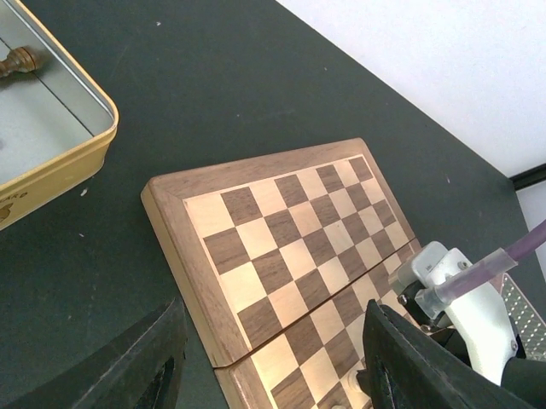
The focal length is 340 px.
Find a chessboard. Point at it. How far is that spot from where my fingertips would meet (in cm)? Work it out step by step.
Where the fingertips would meet: pixel (276, 321), depth: about 9.6 cm
Chessboard: pixel (264, 236), depth: about 28.2 cm
Ahead = object depth - fingertip depth = 28.2 - 9.6 = 18.6 cm
Right of the fingertips: about -0.9 cm
Down from the fingertips: about -0.8 cm
Distance = sqrt(ahead^2 + right^2 + down^2) = sqrt(18.6^2 + (-0.9)^2 + (-0.8)^2) = 18.6 cm
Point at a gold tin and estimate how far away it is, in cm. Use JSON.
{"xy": [57, 115], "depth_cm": 24.4}
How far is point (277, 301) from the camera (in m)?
0.264
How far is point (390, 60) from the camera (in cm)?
59.4
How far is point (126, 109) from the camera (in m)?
0.281
